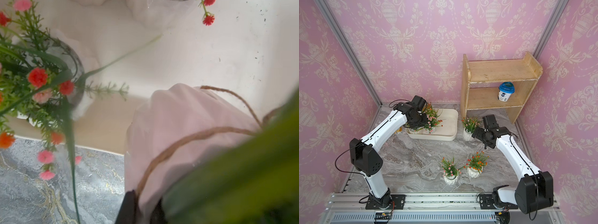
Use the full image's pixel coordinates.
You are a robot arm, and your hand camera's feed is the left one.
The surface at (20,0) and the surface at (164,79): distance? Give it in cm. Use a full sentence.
Between the surface at (20,0) and the surface at (164,79), the distance is 19.4 centimetres.
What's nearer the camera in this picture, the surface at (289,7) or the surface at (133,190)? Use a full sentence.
Of the two, the surface at (289,7) and the surface at (133,190), the one nearest the camera is the surface at (133,190).
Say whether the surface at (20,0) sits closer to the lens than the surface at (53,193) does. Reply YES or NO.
YES
